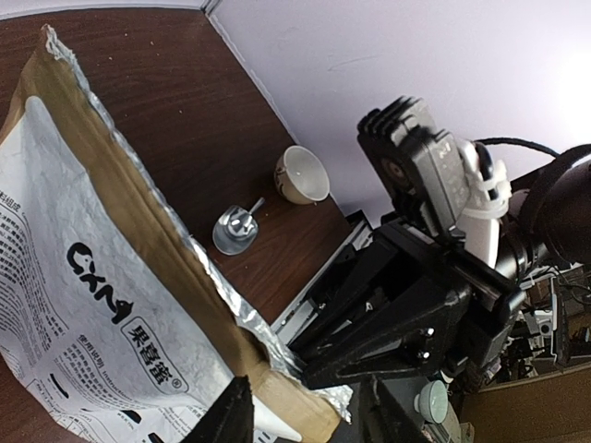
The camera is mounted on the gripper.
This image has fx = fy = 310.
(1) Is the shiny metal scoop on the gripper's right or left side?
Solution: left
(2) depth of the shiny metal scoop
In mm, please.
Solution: 429 millimetres
